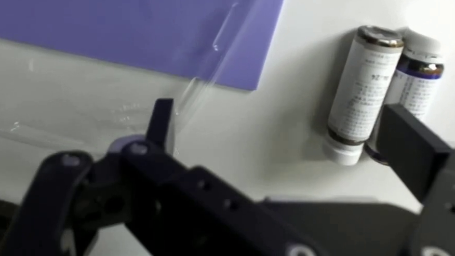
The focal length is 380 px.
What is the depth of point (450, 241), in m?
0.073
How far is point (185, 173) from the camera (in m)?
0.097
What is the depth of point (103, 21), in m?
0.214
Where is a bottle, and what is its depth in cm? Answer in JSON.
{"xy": [377, 47], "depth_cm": 18.5}
